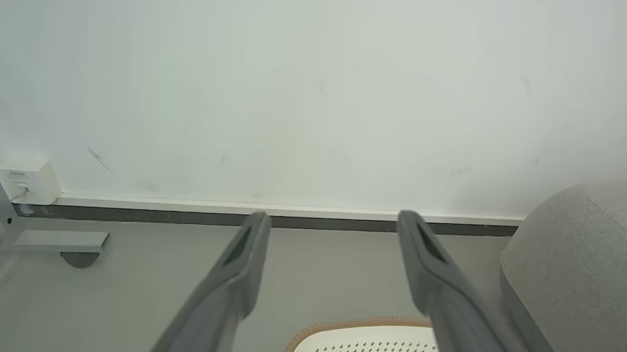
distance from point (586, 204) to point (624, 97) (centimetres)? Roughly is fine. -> Roughly 40 centimetres.
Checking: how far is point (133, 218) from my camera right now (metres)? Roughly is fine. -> 0.79 metres, roughly.
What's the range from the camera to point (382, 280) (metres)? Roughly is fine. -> Maybe 0.73 metres.
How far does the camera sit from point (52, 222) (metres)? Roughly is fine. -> I'd estimate 0.75 metres.
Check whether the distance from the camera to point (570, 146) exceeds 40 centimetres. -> yes
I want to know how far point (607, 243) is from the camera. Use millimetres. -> Roughly 444 millimetres from the viewpoint.
